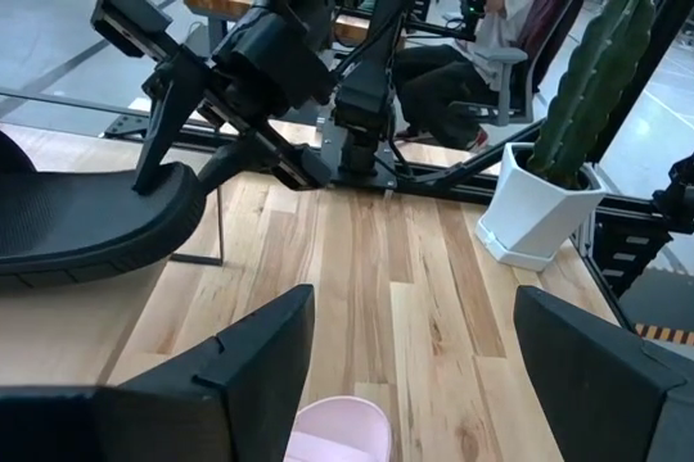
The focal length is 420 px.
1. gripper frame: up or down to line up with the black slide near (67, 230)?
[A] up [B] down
B
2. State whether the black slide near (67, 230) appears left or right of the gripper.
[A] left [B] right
A
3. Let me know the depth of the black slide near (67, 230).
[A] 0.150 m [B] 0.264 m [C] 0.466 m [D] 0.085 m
B
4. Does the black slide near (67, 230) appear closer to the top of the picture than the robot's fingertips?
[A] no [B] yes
B
